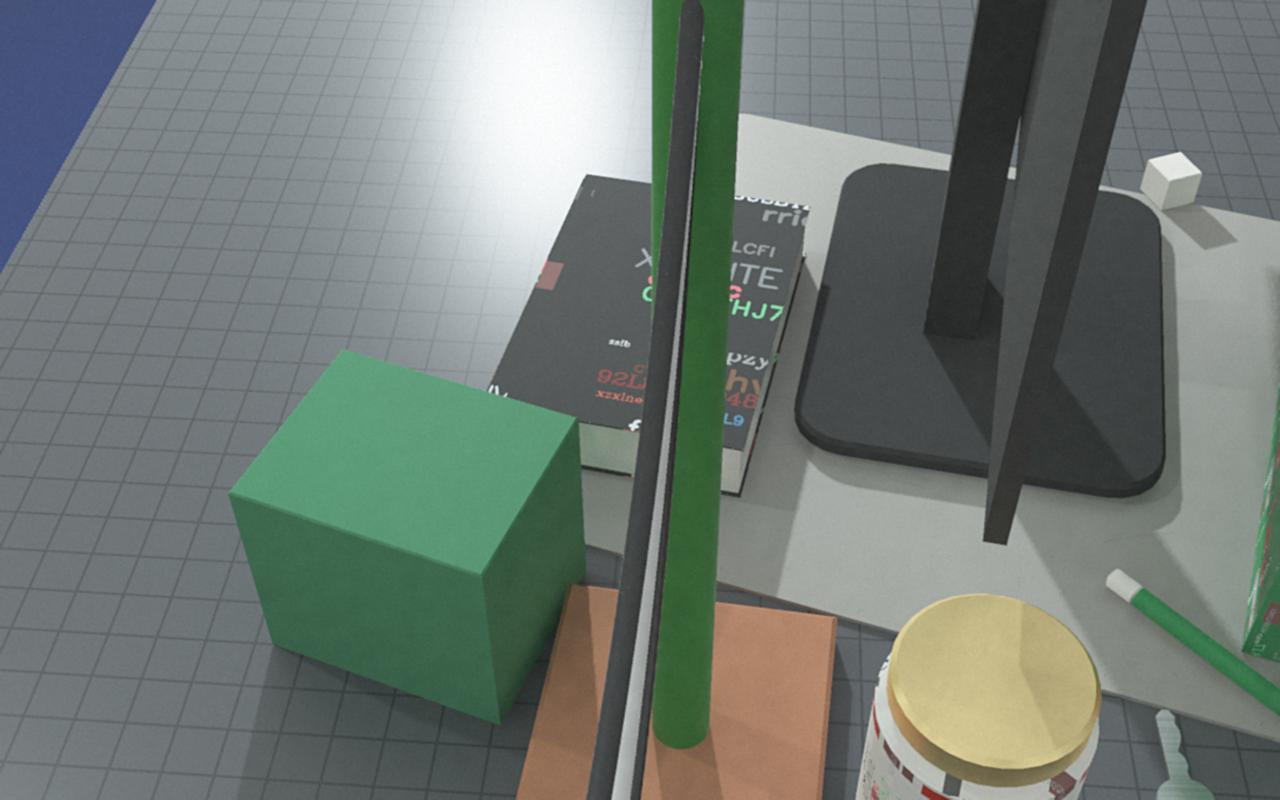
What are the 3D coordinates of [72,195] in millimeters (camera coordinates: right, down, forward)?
(-316, -114, 853)

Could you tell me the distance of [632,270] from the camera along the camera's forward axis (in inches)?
29.63

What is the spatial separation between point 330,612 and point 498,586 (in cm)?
8.1

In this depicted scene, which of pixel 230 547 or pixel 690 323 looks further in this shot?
pixel 230 547

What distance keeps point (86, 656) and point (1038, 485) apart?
41.8cm

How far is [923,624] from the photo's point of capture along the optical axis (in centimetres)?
50.3

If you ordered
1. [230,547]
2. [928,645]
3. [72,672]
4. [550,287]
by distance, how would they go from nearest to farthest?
[928,645], [72,672], [230,547], [550,287]

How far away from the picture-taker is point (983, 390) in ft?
2.37

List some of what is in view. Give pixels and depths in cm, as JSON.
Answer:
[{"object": "box", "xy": [416, 531], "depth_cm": 55.6}, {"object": "block", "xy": [1171, 181], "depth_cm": 82.0}]

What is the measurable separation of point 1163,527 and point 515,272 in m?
0.35

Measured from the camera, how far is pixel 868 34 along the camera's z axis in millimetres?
965

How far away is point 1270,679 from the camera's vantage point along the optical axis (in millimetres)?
620

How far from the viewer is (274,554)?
0.59 m

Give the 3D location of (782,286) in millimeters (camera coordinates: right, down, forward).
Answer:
(69, -55, 744)

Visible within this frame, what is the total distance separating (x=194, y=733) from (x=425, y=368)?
0.721 feet

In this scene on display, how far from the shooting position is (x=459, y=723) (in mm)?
610

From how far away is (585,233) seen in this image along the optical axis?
77.3 centimetres
